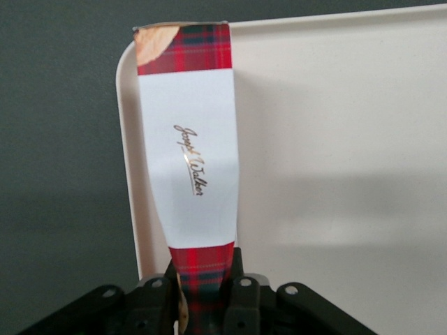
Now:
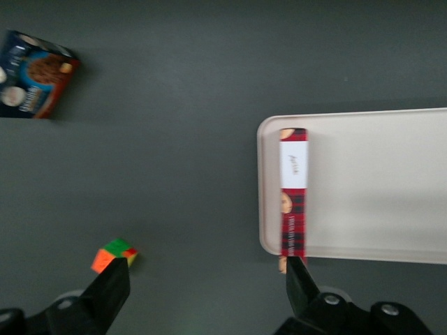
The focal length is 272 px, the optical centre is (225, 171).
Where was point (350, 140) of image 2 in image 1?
[369, 87]
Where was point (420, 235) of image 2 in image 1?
out of view
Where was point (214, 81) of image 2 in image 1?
out of view
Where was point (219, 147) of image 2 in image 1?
[59, 121]
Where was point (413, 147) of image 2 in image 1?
out of view
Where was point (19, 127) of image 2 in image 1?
out of view
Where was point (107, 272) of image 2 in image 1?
on the gripper
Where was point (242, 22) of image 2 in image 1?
out of view
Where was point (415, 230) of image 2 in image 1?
out of view
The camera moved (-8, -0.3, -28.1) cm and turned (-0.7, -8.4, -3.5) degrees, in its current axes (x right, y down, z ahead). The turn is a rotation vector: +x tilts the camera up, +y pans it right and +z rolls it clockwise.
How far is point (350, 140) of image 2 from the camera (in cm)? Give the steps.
In image 1: (369, 87)
Lens distortion: small
With the camera's turn undone = (369, 87) rotated by (0.7, 8.4, 3.5) degrees = (431, 86)
Shift in x = 431 - 350 = 81 px
Pixels from centre = 431 - 225 = 206 px
Depth = (focal length * move right - pixels from centre * move ahead) / shift = (272 * (-8) - 206 * (-28.1)) / 81 = (-2176 - (-5788.6)) / 81 = 3612.6 / 81 = 44.6 cm
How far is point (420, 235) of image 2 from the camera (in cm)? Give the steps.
In image 1: out of view, so can't triangulate
Estimated depth ~ 45.1 cm
